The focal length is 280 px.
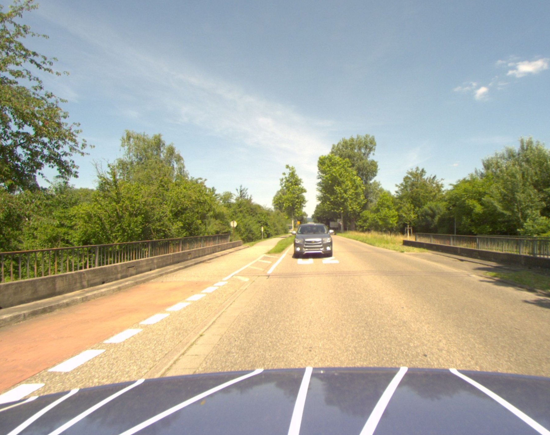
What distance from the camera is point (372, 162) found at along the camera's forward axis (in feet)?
219

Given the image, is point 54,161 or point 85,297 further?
point 54,161

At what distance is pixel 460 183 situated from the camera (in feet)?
94.3

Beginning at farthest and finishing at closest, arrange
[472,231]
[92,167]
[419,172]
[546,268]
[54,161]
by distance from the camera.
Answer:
1. [419,172]
2. [472,231]
3. [92,167]
4. [54,161]
5. [546,268]

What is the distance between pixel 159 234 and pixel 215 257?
7.02m

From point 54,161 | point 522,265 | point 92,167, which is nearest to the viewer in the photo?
point 522,265

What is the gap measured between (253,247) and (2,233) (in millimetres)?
15712

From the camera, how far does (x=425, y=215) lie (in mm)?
45420

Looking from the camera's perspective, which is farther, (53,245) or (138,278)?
(53,245)

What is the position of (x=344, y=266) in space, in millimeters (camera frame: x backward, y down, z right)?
(-10394, 1883, 2697)

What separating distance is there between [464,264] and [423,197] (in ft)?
171

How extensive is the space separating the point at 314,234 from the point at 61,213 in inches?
641

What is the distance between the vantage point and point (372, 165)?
6497 cm

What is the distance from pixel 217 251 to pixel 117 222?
6376 mm

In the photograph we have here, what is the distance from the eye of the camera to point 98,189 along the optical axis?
2173 centimetres

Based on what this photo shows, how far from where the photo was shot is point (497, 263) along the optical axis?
9372mm

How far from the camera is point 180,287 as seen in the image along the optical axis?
7.89m

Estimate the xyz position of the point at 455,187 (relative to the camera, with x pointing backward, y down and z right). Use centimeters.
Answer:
(-3260, -374, 2271)

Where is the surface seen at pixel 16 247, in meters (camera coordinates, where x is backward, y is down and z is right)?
(-9.31, 0.90, -7.52)

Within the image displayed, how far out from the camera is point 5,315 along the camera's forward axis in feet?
18.1

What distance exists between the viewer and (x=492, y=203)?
22.3m

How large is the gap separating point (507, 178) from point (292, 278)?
76.8ft
